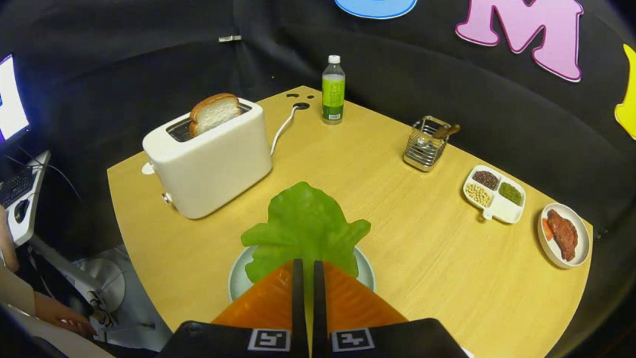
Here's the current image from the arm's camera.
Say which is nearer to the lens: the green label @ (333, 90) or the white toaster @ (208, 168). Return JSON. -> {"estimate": "white toaster"}
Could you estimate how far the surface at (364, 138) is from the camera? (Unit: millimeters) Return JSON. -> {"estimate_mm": 614}
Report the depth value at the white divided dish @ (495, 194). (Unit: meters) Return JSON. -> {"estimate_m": 0.428}
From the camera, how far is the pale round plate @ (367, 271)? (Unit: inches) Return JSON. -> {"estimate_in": 12.7}
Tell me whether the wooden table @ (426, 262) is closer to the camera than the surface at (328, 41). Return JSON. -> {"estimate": true}
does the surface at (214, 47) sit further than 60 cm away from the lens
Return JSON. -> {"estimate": true}
